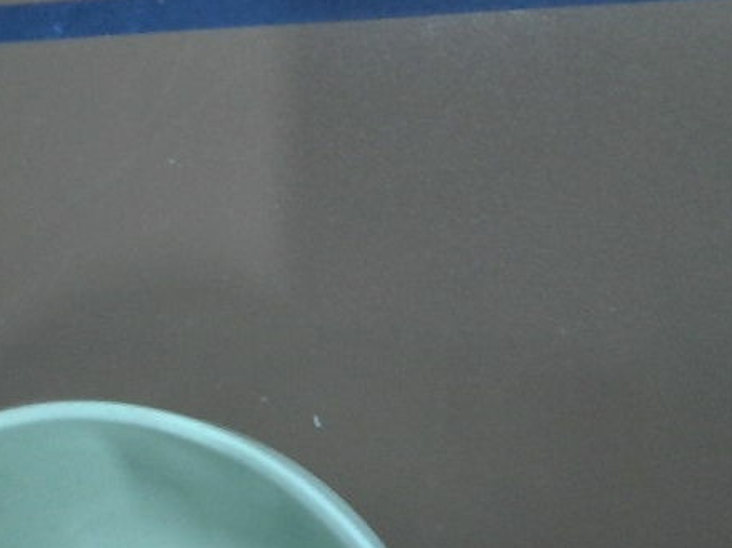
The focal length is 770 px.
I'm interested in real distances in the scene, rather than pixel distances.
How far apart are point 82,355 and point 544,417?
11.2cm

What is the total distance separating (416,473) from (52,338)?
96 millimetres

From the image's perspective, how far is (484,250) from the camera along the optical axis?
0.580 feet

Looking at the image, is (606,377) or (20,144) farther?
(20,144)

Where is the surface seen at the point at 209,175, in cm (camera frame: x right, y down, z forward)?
(-3.8, -2.4, 18.7)

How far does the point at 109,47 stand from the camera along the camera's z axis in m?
0.192

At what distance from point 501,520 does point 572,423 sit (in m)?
0.027

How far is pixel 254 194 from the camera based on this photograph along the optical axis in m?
0.185

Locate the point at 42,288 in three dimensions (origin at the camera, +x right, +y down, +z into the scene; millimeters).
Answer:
(-81, 4, 192)

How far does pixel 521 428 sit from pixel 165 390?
85mm

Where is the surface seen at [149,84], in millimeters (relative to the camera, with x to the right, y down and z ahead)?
(-54, -47, 190)

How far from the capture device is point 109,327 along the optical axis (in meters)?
0.189

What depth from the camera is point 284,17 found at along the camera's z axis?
18.6 cm

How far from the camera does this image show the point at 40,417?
0.166m

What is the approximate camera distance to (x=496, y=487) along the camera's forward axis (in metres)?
0.174

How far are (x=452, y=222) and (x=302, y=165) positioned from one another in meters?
0.038

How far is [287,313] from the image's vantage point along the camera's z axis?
0.599 ft

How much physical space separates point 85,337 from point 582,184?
124 mm

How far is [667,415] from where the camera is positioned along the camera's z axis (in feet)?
0.557
